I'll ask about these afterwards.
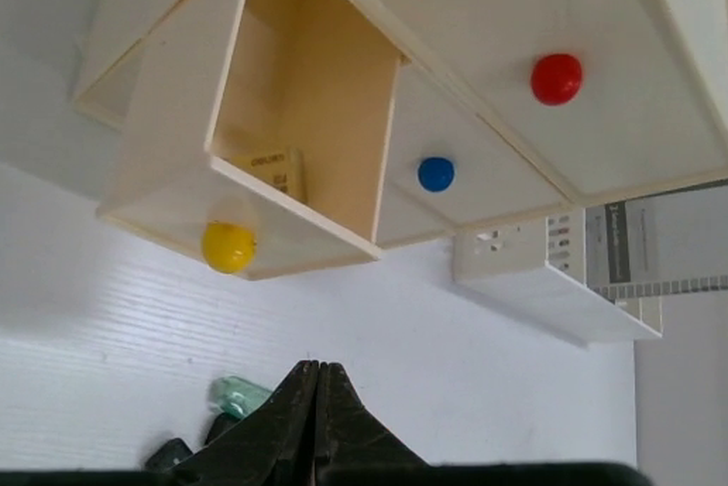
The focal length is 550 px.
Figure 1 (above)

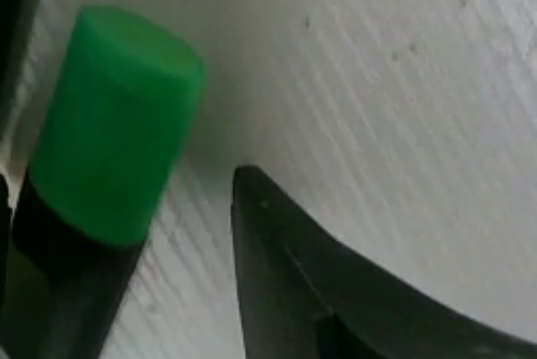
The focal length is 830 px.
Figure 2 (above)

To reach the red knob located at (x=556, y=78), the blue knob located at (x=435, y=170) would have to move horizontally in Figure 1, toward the right.
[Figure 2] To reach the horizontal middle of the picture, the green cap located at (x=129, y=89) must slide right.
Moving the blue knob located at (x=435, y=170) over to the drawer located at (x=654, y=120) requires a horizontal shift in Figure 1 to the right.
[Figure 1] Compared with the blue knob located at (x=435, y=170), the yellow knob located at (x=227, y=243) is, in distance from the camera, closer.
